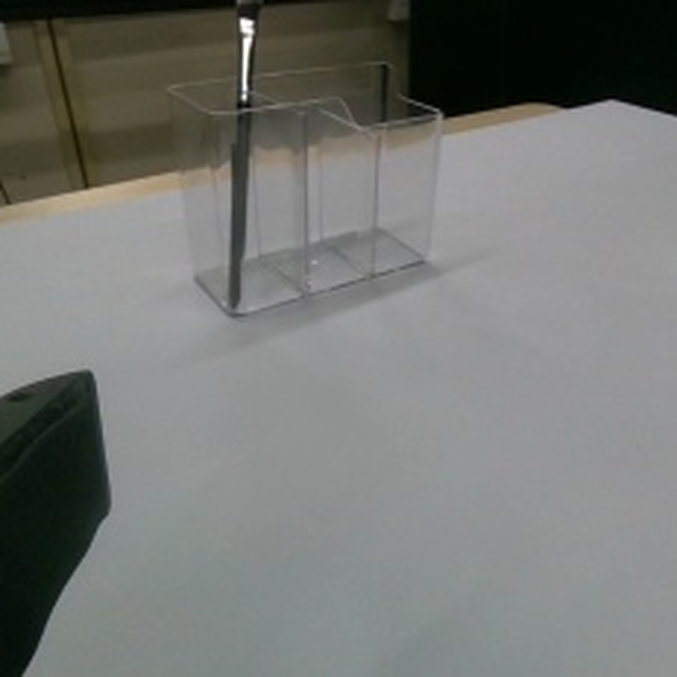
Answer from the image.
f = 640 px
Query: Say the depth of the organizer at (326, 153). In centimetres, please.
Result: Around 29.9 cm.
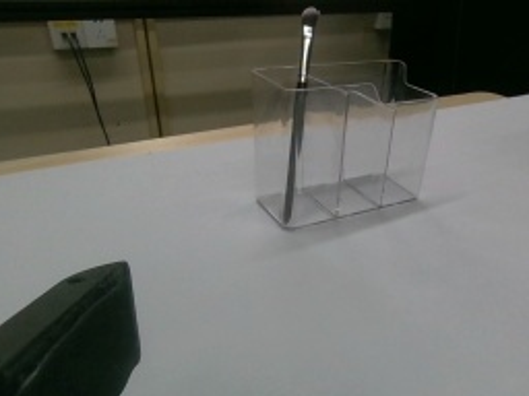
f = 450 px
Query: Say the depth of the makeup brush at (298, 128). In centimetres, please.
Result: Around 28.5 cm.
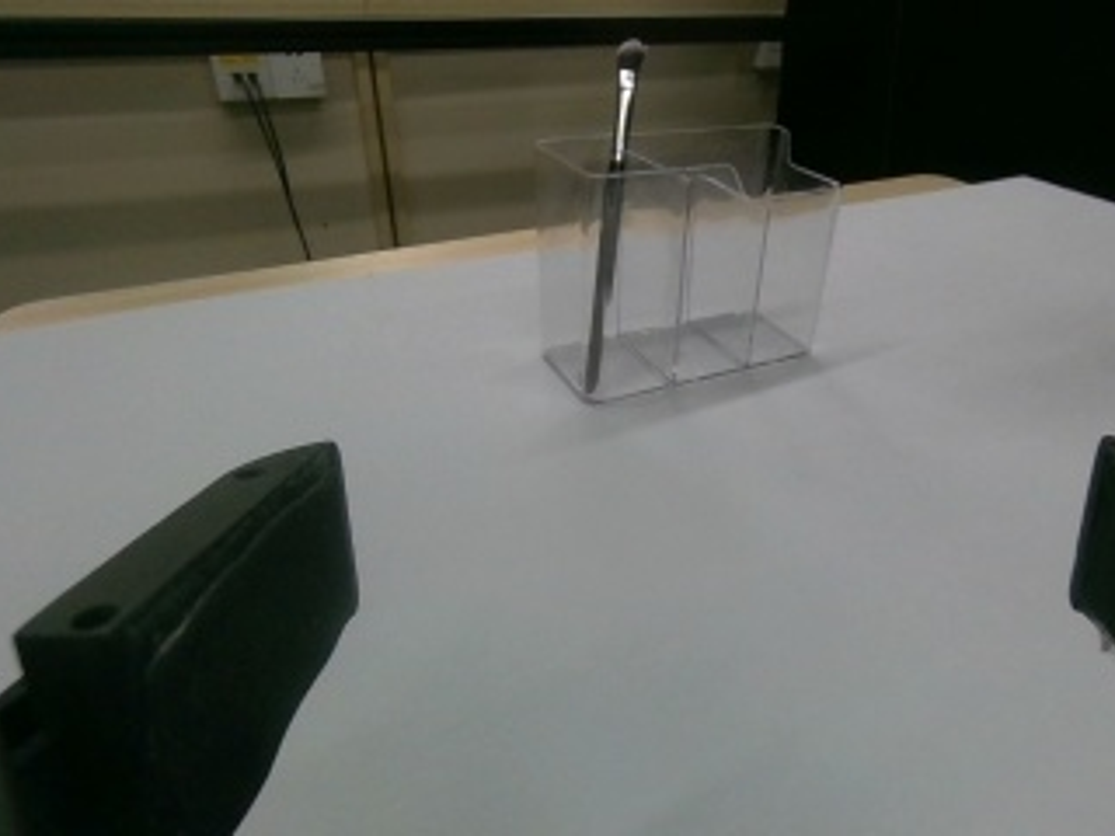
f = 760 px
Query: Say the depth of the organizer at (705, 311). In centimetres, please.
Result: Around 33.4 cm.
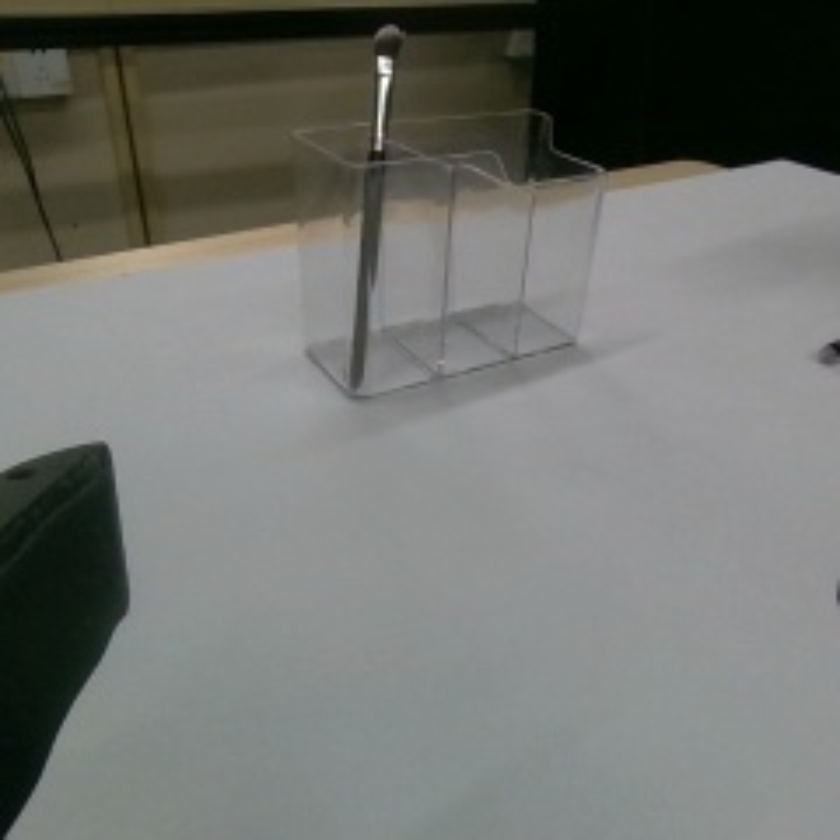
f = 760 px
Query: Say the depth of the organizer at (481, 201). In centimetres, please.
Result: Around 30.5 cm.
